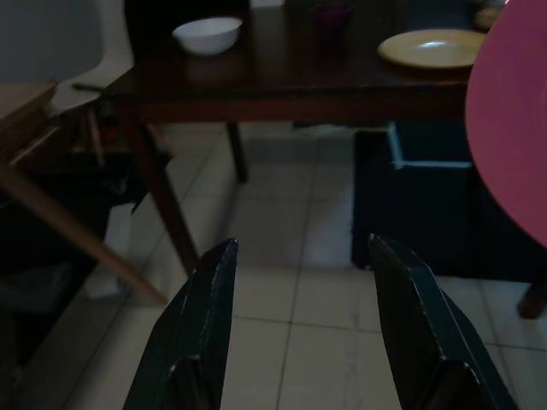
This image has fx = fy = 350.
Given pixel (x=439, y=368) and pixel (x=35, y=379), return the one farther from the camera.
Pixel (x=35, y=379).
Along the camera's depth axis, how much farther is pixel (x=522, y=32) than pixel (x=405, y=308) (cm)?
12.4 cm.
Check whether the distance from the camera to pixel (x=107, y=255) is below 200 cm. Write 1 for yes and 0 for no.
1
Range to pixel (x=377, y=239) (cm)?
10.2 cm.
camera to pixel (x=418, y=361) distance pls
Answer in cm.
7.4 cm.
